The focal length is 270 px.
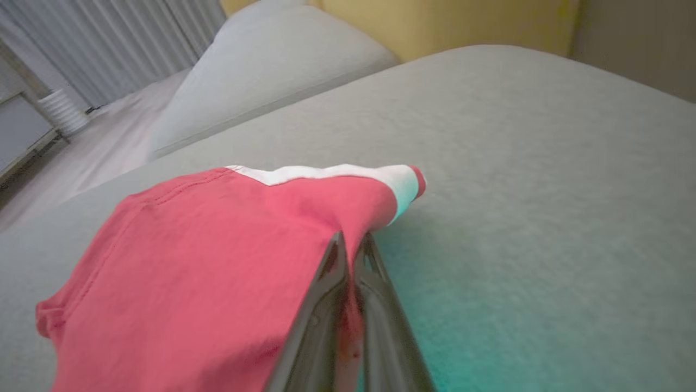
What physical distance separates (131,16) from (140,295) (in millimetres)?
3856

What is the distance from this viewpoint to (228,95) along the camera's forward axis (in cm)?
52.9

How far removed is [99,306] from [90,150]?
101.16 inches

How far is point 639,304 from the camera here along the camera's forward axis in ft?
0.353

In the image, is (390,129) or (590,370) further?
(390,129)

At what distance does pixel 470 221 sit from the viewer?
15.3 cm

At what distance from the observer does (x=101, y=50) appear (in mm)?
2683

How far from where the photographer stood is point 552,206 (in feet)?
0.482

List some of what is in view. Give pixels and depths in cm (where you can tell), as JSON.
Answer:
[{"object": "garment", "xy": [217, 245], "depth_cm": 12.1}, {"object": "white band", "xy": [327, 173]}]

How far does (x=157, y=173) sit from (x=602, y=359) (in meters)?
0.389

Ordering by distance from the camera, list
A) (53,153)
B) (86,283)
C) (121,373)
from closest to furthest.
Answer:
1. (121,373)
2. (86,283)
3. (53,153)

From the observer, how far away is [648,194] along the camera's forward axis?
0.452ft

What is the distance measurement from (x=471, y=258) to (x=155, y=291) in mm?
149

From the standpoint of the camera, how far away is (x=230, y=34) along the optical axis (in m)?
1.097

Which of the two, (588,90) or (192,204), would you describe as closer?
(192,204)

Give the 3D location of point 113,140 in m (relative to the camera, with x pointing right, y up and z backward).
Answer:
(-1.693, 0.555, -1.875)

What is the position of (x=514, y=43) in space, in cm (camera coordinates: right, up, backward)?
(29.1, 30.6, -46.0)

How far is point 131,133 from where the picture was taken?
6.162 ft
